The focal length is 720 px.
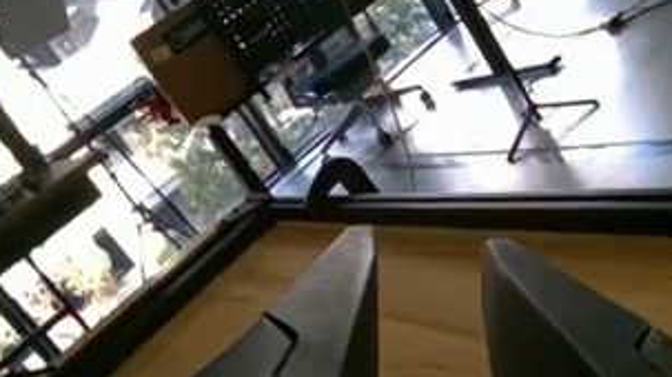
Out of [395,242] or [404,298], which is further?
[395,242]

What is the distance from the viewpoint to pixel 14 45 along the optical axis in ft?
9.45

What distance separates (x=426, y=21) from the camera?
13.844 feet

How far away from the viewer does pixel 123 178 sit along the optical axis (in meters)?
3.51

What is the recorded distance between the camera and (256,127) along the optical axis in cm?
379.8

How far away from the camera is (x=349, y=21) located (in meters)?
2.72

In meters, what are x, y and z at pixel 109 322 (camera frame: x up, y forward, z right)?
(-0.143, 0.798, -0.241)

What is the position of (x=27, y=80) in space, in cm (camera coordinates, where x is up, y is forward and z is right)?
(52.3, 353.1, -148.1)

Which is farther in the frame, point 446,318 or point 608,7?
point 608,7

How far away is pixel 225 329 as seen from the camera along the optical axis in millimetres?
661

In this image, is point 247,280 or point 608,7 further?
point 608,7

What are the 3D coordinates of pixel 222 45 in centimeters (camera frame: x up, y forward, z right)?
(49.9, 250.7, -38.9)

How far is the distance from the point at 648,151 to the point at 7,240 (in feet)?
6.00

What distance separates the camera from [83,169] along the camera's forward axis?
3.799ft

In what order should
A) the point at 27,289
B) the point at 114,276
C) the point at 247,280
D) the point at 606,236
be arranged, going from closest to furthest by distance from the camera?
the point at 606,236
the point at 247,280
the point at 27,289
the point at 114,276

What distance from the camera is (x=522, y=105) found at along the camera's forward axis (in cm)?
308.2

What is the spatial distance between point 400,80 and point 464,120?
887mm

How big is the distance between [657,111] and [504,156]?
24.41 inches

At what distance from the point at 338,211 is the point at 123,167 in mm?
2981

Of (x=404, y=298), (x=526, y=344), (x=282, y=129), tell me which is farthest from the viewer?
(x=282, y=129)

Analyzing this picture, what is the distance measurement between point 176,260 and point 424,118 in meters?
2.95

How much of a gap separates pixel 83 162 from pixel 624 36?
2.60m

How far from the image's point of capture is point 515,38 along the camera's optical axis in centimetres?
385.9
